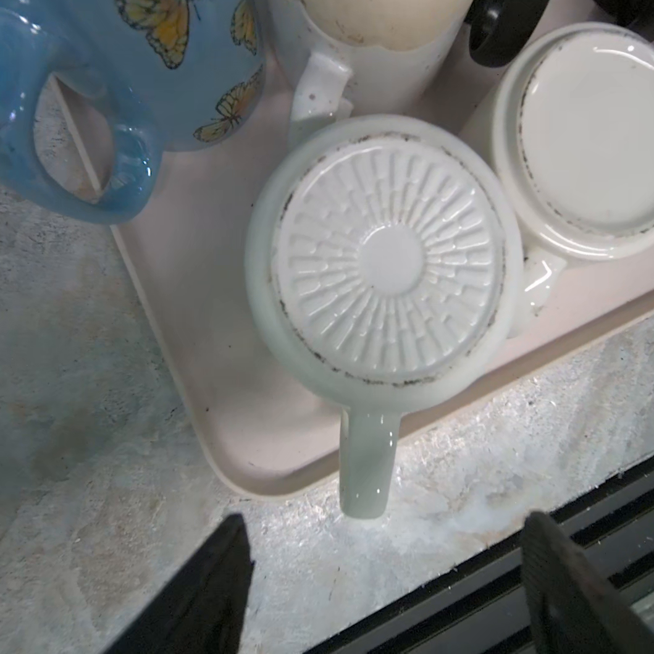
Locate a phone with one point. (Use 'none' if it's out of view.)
none
Given the gripper's current pointing direction, how far ahead of the fingertips is the smooth white mug at pixel 606,125, in cm? Round it. Reply in plain English. (Use 'none' if it's out of view.)
The axial distance from the jaws to the smooth white mug at pixel 606,125 is 10 cm.
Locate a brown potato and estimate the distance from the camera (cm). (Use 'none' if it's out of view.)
none
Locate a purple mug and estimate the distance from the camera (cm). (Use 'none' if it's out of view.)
none
how far left right up down to get on the ribbed white mug at pixel 389,259
Answer in cm. Round it. Reply in plain English. (Use 'none' if it's out of view.)
To face the ribbed white mug at pixel 389,259 head-on, the hand should translate 0 cm to the right and 4 cm up.
Side offset from my fingertips to the pale pink tray at pixel 210,375, in cm? Round it. Reply in plain English. (Use 'none' if it's out of view.)
With respect to the gripper tips, the lateral displacement of the pale pink tray at pixel 210,375 is 8 cm to the left.
